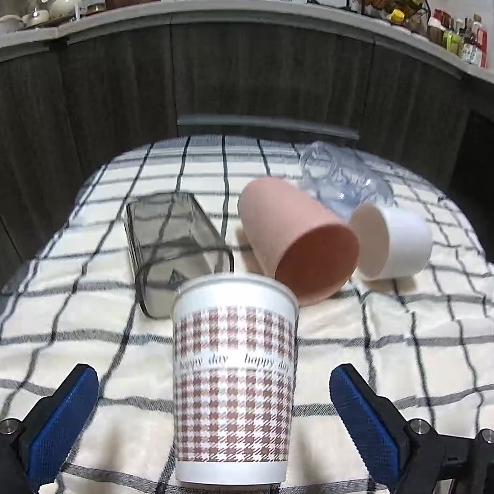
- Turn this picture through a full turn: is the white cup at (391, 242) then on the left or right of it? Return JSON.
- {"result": "right"}
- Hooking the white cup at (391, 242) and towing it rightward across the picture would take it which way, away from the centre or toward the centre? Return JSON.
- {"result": "away from the centre"}
